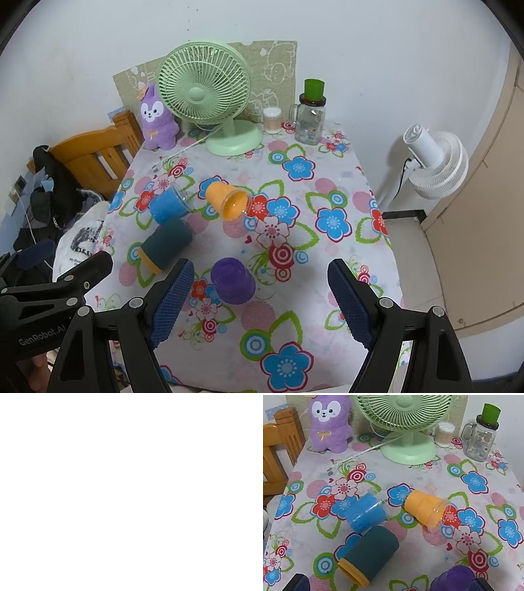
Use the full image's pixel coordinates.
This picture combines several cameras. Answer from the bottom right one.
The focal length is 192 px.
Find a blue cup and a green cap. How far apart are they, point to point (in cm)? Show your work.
Blue cup: at (366, 514), depth ≈ 36.9 cm
Green cap: at (491, 414), depth ≈ 42.2 cm
Difference in the image plane ≈ 44.1 cm
Depth difference = 42.2 − 36.9 = 5.3 cm
Distance = √(difference in the image plane² + depth difference²) = √(44.1² + 5.3²) = 44.4 cm
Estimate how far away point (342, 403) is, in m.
0.461
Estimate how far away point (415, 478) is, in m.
0.502
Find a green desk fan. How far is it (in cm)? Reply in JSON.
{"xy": [405, 406], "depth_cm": 34.4}
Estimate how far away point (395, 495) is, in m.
0.468
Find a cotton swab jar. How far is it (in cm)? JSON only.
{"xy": [444, 434], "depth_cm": 54.9}
